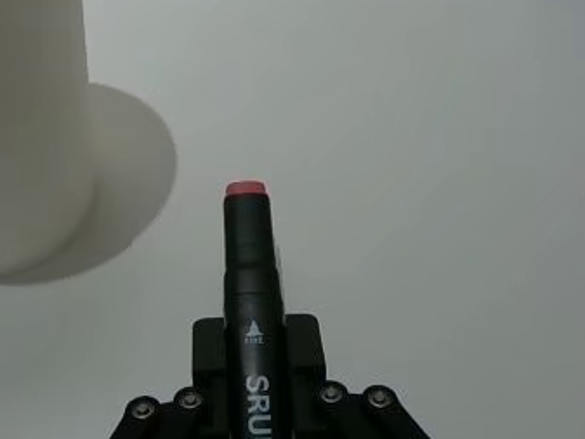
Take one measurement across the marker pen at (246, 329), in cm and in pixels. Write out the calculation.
Real span ≈ 1.3 cm
Endpoints: (226, 331), (284, 327)
Span in the image = sqrt((284 - 226)^2 + (331 - 327)^2) = 58 px
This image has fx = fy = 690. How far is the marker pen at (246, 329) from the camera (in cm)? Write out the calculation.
Distance = focal length * real span / span in the image = 690 * 1.3 / 58 = 15.5 cm
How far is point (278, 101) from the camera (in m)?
0.272
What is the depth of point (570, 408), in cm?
19.2
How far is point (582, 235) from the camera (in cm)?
23.0
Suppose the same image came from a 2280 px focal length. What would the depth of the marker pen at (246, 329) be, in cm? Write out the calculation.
Distance = focal length * real span / span in the image = 2280 * 1.3 / 58 = 51.1 cm
